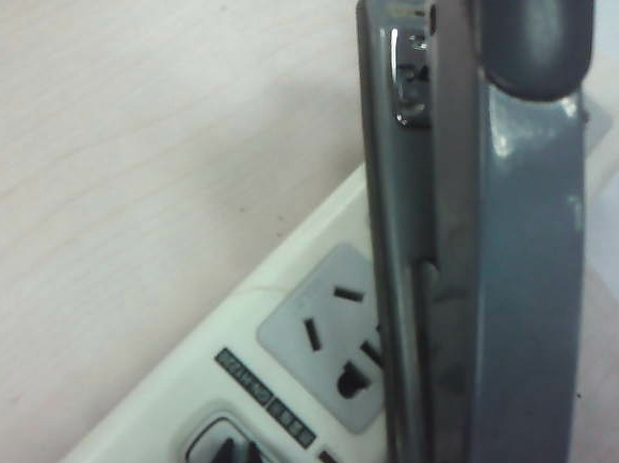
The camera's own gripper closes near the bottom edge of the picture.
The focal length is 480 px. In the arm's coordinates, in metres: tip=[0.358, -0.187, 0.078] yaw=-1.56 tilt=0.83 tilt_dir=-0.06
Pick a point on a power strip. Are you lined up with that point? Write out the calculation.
Power strip: pixel (204, 394)
Going straight down, the gripper lands at: (240, 447)
Offset right in the image ≈ -0.009 m
Offset up in the image ≈ 0.010 m
Image right, in the arm's axes = (cos(yaw), sin(yaw)) = (cos(-1.56), sin(-1.56)) = (0.011, -1.000)
Image up, in the arm's axes = (-sin(yaw), cos(yaw)) = (1.000, 0.011)
Move = offset right * image right + offset up * image up = -0.009 * (0.011, -1.000) + 0.010 * (1.000, 0.011) = (0.010, 0.009) m
Target = tip + move = (0.358, -0.187) + (0.010, 0.009) = (0.368, -0.178) m
Distance to move = sqrt(0.010^2 + 0.009^2) = 0.013 m
Lined up (within 0.02 m)? 0.013 < 0.02, so yes
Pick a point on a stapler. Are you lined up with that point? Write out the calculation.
Stapler: pixel (482, 245)
Going straight down, the gripper lands at: (240, 447)
Offset right in the image ≈ 0.040 m
Offset up in the image ≈ 0.035 m
Image right, in the arm's axes = (cos(yaw), sin(yaw)) = (cos(-1.56), sin(-1.56)) = (0.011, -1.000)
Image up, in the arm's axes = (-sin(yaw), cos(yaw)) = (1.000, 0.011)
Move = offset right * image right + offset up * image up = 0.040 * (0.011, -1.000) + 0.035 * (1.000, 0.011) = (0.035, -0.040) m
Target = tip + move = (0.358, -0.187) + (0.035, -0.040) = (0.393, -0.227) m
Distance to move = sqrt(0.035^2 + (-0.040)^2) = 0.053 m
Lined up (within 0.02 m)? 0.053 >= 0.02, so no
